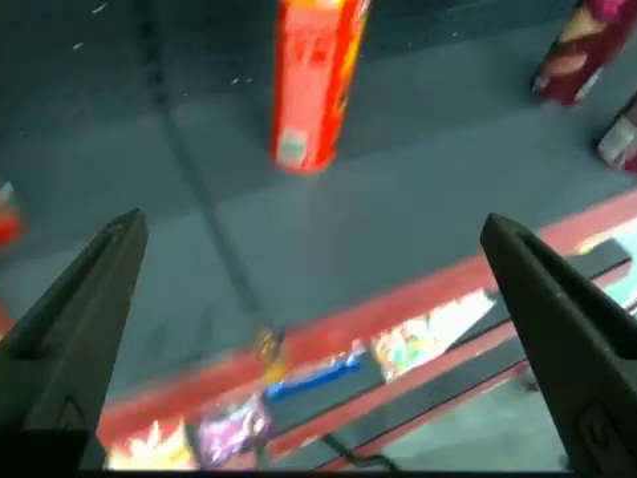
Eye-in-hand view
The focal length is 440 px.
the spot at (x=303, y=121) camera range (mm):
387
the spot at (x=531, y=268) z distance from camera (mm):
99
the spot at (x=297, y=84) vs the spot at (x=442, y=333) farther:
spot at (x=442, y=333)
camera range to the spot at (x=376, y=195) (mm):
425
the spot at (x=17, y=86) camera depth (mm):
391
